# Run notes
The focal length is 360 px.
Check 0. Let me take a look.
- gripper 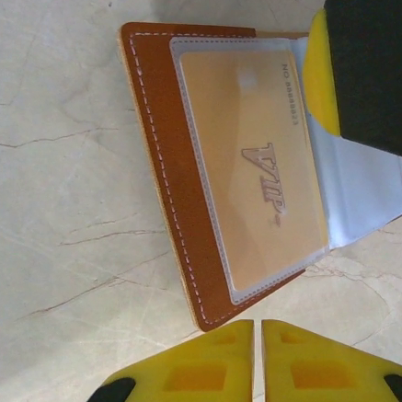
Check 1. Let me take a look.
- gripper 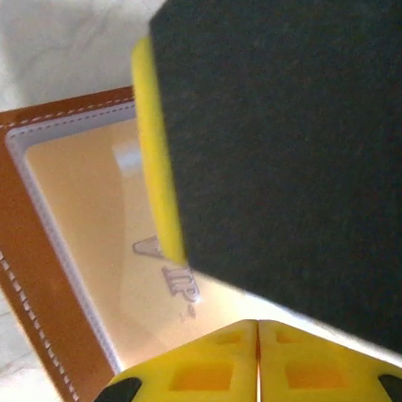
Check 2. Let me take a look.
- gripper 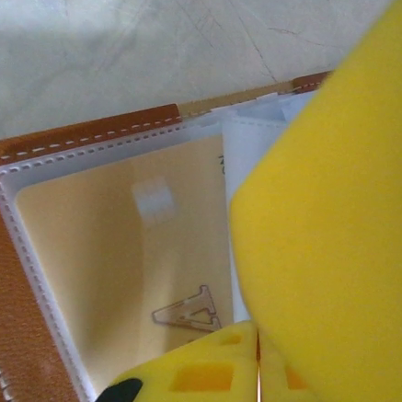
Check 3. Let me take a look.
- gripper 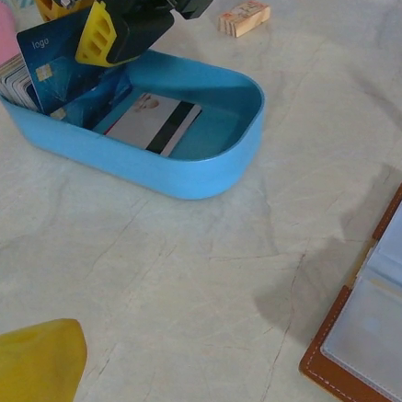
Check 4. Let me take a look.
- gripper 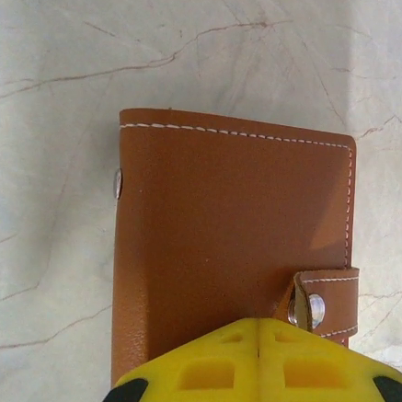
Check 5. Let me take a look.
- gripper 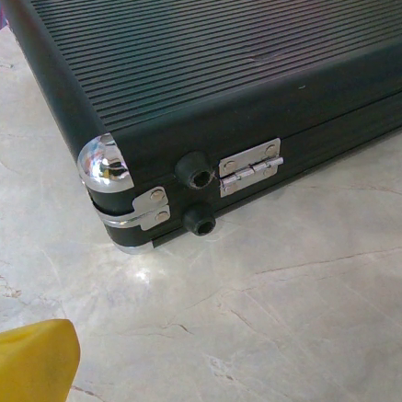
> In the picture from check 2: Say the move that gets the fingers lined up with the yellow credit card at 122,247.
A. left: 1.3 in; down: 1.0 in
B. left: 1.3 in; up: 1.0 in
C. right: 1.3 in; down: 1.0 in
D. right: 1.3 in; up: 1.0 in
B
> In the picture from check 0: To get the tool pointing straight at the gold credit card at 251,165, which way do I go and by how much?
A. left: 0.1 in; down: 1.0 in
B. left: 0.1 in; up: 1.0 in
B
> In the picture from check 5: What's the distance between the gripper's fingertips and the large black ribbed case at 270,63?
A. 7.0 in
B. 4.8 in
B
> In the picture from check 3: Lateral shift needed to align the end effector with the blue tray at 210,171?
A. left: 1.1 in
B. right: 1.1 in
A
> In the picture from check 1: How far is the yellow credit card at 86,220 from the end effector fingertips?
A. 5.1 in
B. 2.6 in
B
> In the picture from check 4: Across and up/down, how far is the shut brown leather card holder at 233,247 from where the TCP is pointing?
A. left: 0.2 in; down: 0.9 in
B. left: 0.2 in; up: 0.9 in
B
